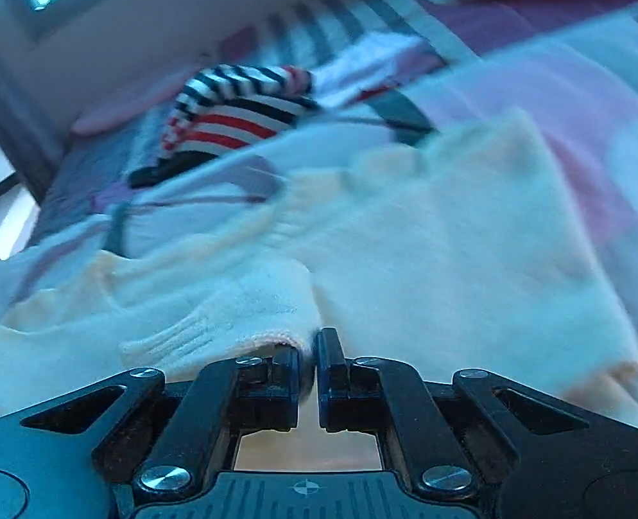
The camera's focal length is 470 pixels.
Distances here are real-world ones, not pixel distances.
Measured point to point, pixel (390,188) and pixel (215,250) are 10.8 cm apart.
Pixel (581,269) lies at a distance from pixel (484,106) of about 14.2 cm.
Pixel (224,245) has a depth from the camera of 27.6 cm.
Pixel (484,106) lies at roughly 27.2 cm from the camera.
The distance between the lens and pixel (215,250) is 27.7 cm.
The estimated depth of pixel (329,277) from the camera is 22.2 cm.
